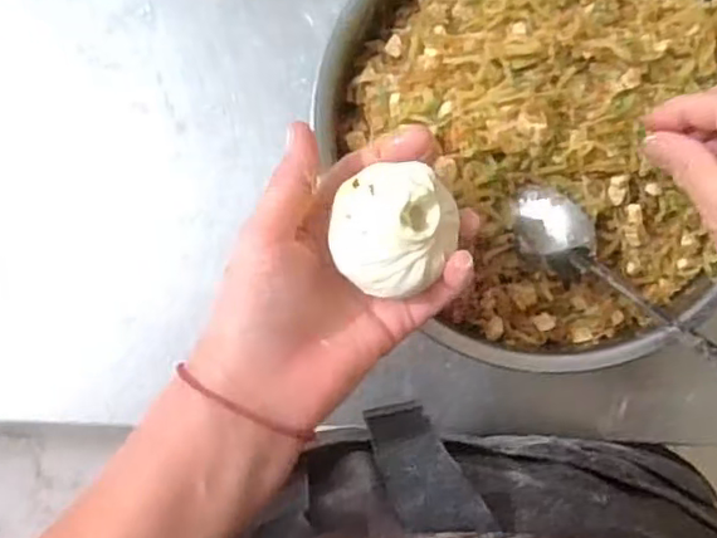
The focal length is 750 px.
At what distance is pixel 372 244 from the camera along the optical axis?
0.318m

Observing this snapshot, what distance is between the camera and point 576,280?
432 mm

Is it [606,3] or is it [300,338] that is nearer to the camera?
[300,338]

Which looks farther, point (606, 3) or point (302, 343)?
point (606, 3)

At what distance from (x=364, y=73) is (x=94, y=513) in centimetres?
26.8

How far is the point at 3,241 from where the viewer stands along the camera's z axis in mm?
543

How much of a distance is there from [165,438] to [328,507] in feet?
0.243

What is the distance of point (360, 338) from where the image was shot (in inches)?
12.96

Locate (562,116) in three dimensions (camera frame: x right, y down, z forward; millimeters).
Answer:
(107, -79, 391)

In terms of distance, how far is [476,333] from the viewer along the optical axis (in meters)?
0.425

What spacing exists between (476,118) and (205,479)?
0.226m

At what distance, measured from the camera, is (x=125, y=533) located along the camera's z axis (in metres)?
0.291

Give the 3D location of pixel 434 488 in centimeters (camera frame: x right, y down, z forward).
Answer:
(3.2, 9.0, 30.3)

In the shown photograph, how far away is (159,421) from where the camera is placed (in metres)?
0.306

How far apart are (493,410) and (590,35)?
0.232 metres

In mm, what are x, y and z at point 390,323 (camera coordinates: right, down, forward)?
(15, 25, 341)

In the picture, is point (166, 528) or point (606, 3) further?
point (606, 3)

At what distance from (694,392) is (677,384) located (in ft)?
0.040

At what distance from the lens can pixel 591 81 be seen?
39.8cm

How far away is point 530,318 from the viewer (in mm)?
422

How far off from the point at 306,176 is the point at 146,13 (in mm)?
244

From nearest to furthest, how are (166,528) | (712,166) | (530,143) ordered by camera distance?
(166,528)
(712,166)
(530,143)

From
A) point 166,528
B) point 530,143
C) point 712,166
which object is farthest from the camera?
point 530,143
